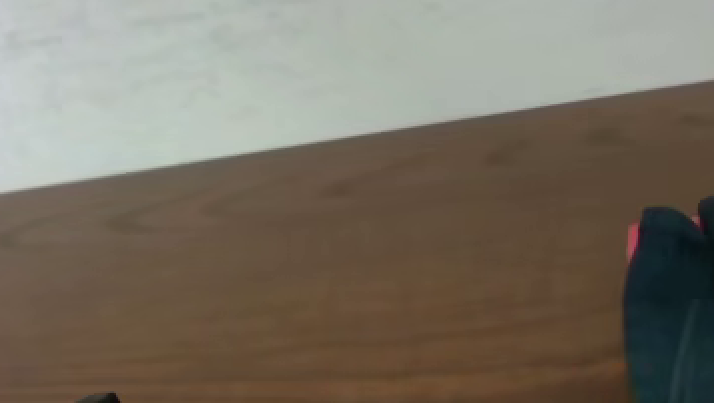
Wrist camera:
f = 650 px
Can you tell if the surface at (443, 32) is more than 100 cm away from the camera?
nope
Which is closest to the camera between the surface at (421, 350) and the surface at (212, 64)?
the surface at (421, 350)
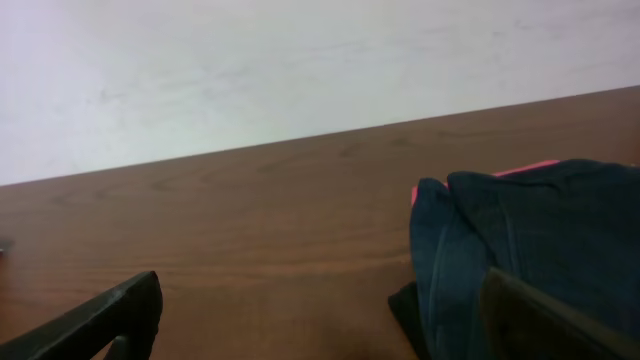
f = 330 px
Can you tell if the surface at (607, 345) is more than 12 cm away from the camera?
nope
Which is closest to the camera between the surface at (498, 100) and the surface at (376, 183)?
the surface at (376, 183)
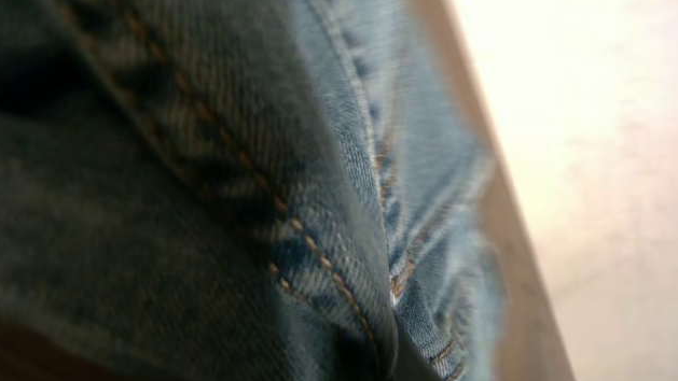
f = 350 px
Can you tell if the surface at (613, 37) is more than 50 cm away from the camera?
nope
Which is closest to the camera between the surface at (580, 163) and the surface at (520, 50)?
the surface at (520, 50)
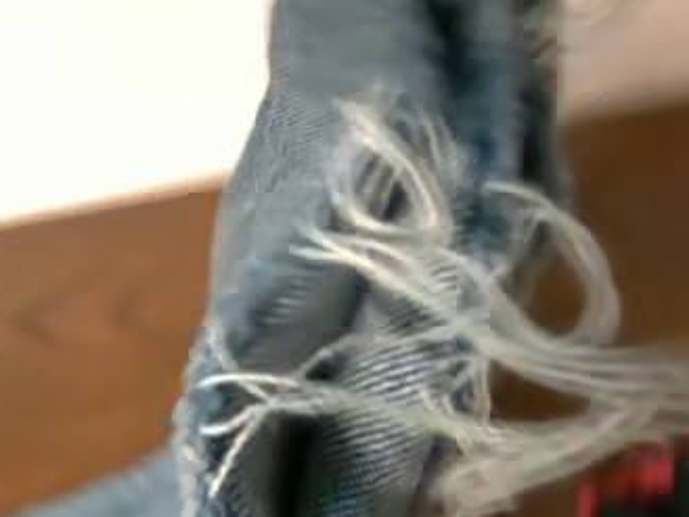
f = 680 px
Can you tell if the surface at (32, 111) is more than 20 cm away from the camera?
yep
Which is closest to the camera between the surface at (63, 482) and the surface at (216, 199)?
the surface at (63, 482)
